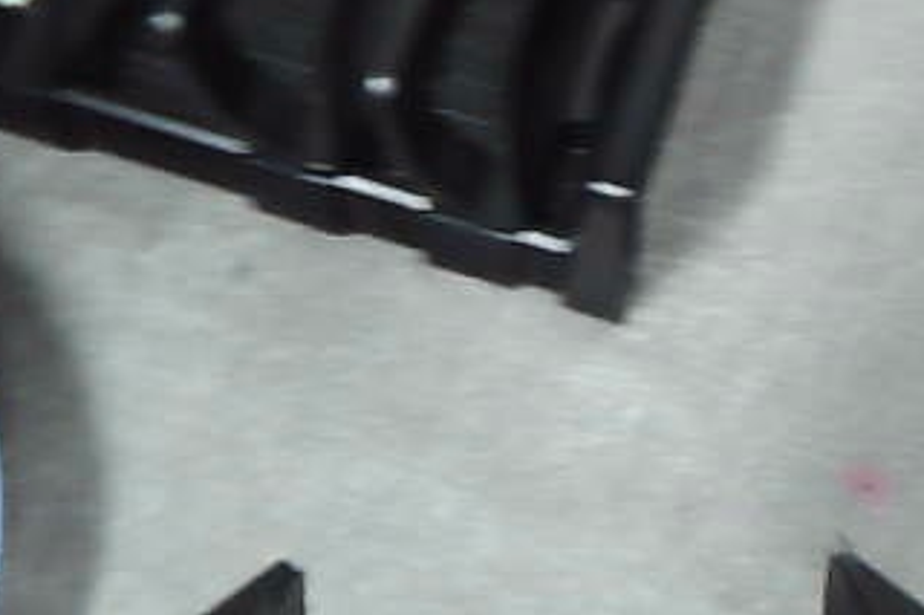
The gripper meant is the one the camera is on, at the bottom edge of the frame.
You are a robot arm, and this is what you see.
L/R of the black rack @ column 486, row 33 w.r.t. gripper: left
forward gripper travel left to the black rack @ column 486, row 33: 0.229 metres
